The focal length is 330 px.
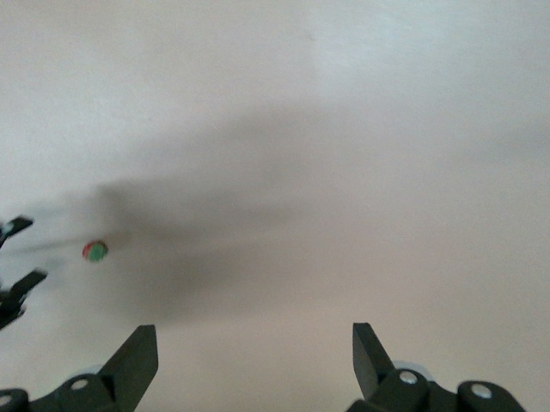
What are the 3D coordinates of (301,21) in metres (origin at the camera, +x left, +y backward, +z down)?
(-0.027, -0.377, -0.213)

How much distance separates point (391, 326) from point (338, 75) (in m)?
0.38

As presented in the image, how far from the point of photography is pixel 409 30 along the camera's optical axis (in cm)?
36.7

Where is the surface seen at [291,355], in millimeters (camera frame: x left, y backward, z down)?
(-25, -557, 250)

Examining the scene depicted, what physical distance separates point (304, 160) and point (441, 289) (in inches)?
10.80

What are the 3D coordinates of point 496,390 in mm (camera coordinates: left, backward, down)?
(-62, -93, 52)

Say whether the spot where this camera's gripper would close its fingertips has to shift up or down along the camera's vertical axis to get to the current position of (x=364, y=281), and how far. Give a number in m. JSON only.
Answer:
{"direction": "down", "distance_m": 0.050}

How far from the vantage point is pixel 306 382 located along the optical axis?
57.5 cm

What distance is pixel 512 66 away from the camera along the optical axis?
1.205ft

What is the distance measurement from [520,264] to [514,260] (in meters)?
0.01

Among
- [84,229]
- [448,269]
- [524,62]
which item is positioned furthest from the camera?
[84,229]

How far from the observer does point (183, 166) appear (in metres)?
0.46

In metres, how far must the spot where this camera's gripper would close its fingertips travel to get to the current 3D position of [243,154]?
0.31

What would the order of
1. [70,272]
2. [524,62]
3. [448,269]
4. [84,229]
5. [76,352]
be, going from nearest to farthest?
[524,62]
[448,269]
[84,229]
[70,272]
[76,352]

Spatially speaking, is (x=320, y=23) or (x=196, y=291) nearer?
(x=320, y=23)

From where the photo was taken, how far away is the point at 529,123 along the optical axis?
38.6 cm

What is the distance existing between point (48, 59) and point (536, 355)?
0.81 m

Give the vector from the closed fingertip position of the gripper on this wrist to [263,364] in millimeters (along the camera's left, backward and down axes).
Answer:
(13, -408, 212)

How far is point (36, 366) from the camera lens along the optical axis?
63.8 centimetres

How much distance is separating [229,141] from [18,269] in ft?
1.44

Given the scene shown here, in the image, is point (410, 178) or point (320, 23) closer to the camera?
point (320, 23)

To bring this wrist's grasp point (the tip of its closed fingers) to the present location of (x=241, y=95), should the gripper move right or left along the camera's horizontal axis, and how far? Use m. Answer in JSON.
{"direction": "left", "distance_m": 0.034}

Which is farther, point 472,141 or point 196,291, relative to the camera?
point 196,291

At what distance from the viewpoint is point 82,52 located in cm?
42.0

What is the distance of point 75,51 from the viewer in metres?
0.42

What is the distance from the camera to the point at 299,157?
1.428 feet

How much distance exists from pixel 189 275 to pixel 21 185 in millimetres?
288
